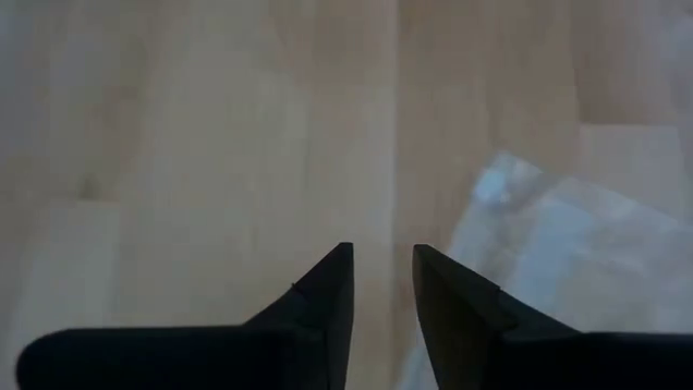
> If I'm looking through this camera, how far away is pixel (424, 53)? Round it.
About 17 cm
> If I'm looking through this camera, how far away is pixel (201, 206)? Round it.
About 16 cm
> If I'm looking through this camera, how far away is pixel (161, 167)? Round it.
About 17 cm
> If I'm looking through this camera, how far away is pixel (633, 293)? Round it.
About 14 cm
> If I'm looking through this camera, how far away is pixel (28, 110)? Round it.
About 18 cm
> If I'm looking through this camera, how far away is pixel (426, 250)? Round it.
About 10 cm
